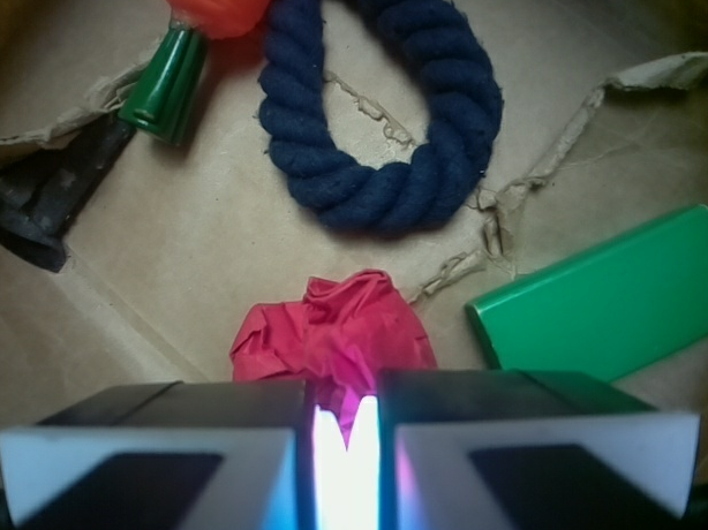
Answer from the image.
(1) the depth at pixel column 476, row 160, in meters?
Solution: About 0.095 m.
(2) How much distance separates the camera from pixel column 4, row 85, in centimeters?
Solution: 12.5 cm, roughly.
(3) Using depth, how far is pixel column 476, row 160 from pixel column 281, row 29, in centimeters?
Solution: My estimate is 6.3 cm.
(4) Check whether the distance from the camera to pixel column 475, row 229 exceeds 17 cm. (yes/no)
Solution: No.
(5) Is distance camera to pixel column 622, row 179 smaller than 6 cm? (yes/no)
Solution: No.
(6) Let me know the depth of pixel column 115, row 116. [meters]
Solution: It's about 0.110 m away.
